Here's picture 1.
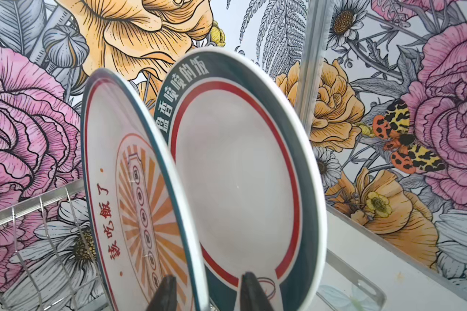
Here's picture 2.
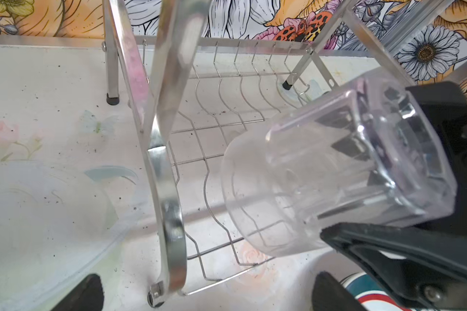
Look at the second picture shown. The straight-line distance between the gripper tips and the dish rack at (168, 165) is 6.3 cm.
